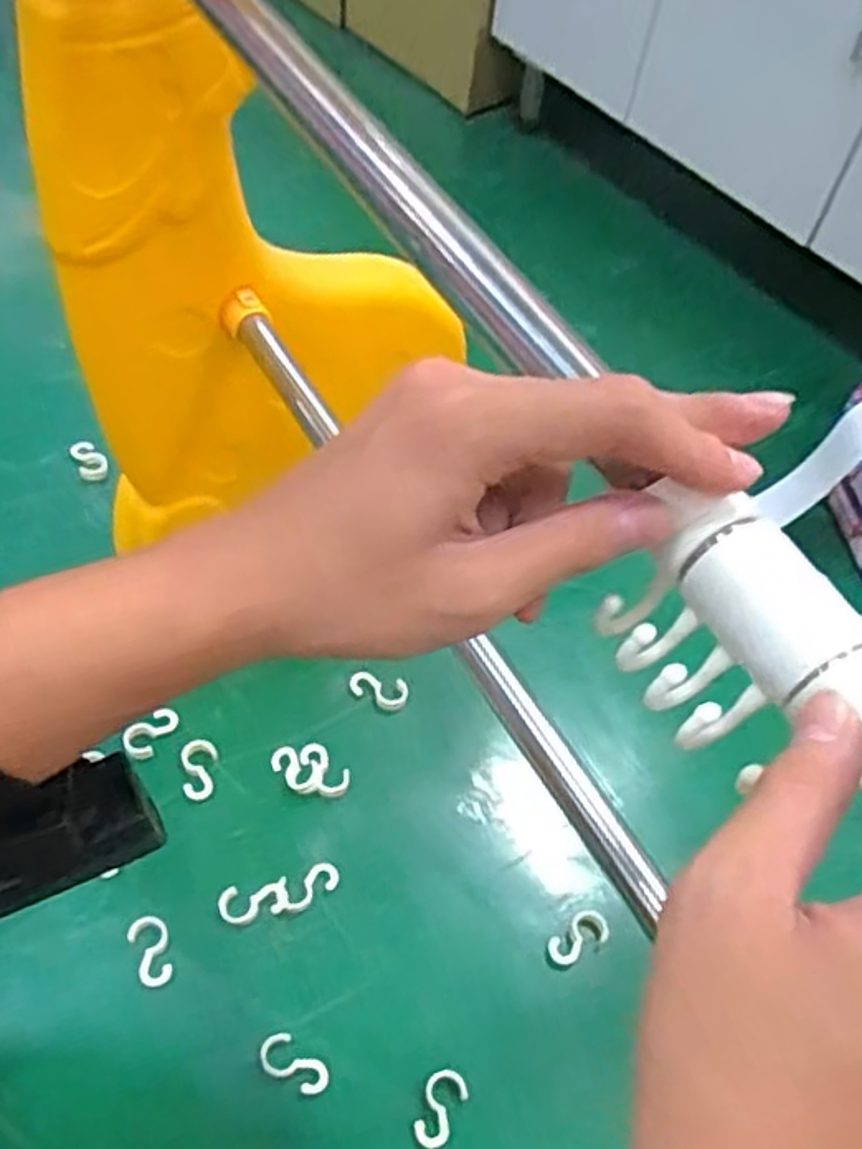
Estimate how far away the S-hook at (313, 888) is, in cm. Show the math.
Opposite edges: (333, 864), (287, 914)
True size ~ 5.9 cm
Size in pixels = sqrt((333 - 287)**2 + (914 - 864)**2) = 68 px
Focal length ~ 980 px
Distance = focal length * true size / size in pixels = 980 * 5.9 / 68 = 85.0 cm
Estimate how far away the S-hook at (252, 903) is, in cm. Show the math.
Opposite edges: (220, 894), (279, 891)
True size ~ 5.1 cm
Size in pixels = sqrt((279 - 220)**2 + (894 - 891)**2) = 59 px
Distance = focal length * true size / size in pixels = 980 * 5.1 / 59 = 84.7 cm
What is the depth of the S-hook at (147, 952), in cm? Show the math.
Opposite edges: (142, 916), (161, 988)
True size ~ 6.3 cm
Size in pixels = sqrt((161 - 142)**2 + (988 - 916)**2) = 74 px
Distance = focal length * true size / size in pixels = 980 * 6.3 / 74 = 83.4 cm
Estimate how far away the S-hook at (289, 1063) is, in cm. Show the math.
Opposite edges: (261, 1042), (324, 1091)
True size ~ 6.4 cm
Size in pixels = sqrt((324 - 261)**2 + (1091 - 1042)**2) = 80 px
Distance = focal length * true size / size in pixels = 980 * 6.4 / 80 = 78.4 cm
